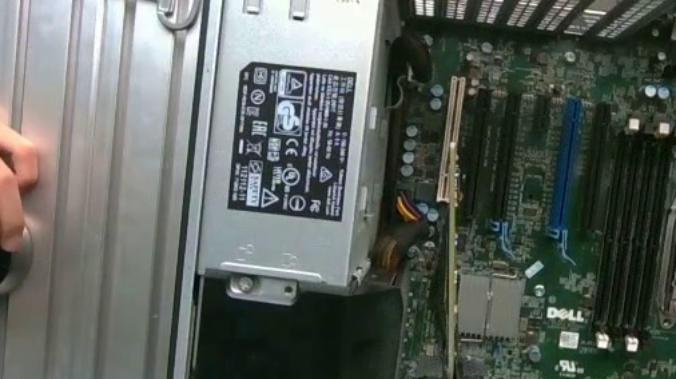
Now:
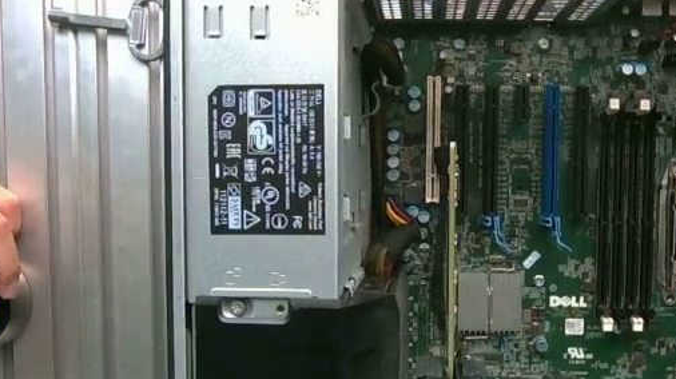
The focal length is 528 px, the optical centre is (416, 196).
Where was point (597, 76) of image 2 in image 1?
[620, 95]
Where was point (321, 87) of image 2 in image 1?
[353, 75]
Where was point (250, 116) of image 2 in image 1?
[280, 96]
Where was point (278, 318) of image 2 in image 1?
[285, 299]
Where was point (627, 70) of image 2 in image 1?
[650, 92]
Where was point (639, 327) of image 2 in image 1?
[633, 347]
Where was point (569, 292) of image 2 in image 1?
[568, 306]
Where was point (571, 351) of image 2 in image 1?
[562, 364]
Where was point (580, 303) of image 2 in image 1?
[577, 317]
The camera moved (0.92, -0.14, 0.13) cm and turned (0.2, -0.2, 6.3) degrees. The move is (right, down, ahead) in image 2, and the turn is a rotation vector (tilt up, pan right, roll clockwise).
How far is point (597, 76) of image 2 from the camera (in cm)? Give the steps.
Same point in image 1: (620, 95)
Lens distortion: small
Corrected for the turn = (620, 95) rotated by (-0.2, 0.2, -6.3) degrees = (610, 75)
Disparity in x = 610 - 597 = 13 px
Pixels from centre = 610 - 416 = 194 px
Depth = (focal length * move right - pixels from centre * move ahead) / disparity = (528 * 0.92 - 194 * 0.13) / 13 = (485.76 - 25.22) / 13 = 460.54 / 13 = 35.4 cm
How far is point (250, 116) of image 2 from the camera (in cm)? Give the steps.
Same point in image 1: (280, 96)
Lens distortion: small
Corrected for the turn = (280, 96) rotated by (-0.2, 0.2, -6.3) degrees = (272, 113)
Disparity in x = 272 - 250 = 22 px
Pixels from centre = 272 - 416 = -144 px
Depth = (focal length * move right - pixels from centre * move ahead) / disparity = (528 * 0.92 - (-144) * 0.13) / 22 = (485.76 - (-18.72)) / 22 = 504.48 / 22 = 22.9 cm
